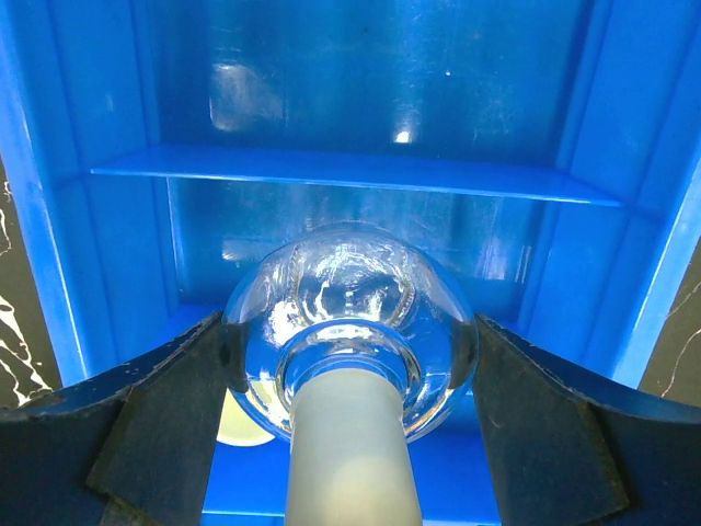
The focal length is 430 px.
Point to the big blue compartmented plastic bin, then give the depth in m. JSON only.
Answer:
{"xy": [44, 274], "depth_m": 0.129}

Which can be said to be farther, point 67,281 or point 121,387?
point 67,281

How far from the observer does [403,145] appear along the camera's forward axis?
0.633 feet

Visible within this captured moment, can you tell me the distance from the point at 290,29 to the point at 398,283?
0.124 metres

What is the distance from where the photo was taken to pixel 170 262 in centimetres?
20.8

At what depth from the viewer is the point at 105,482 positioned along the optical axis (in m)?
0.066

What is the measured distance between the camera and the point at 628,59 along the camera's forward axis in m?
0.147

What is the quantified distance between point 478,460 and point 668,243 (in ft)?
0.560

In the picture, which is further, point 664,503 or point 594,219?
point 594,219

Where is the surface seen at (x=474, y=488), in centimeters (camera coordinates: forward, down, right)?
(23.0, 11.9, 6.5)

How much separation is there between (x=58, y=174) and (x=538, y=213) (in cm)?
19.2

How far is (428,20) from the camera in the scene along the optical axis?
173 millimetres

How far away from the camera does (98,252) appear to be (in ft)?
0.475

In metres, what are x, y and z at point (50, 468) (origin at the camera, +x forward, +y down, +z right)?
(0.055, 0.026, -0.039)

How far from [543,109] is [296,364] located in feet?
0.514

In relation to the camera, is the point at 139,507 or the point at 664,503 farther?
the point at 139,507

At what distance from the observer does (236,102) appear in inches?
7.29

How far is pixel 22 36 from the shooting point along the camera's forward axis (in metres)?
0.108

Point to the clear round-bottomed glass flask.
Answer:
[348,287]
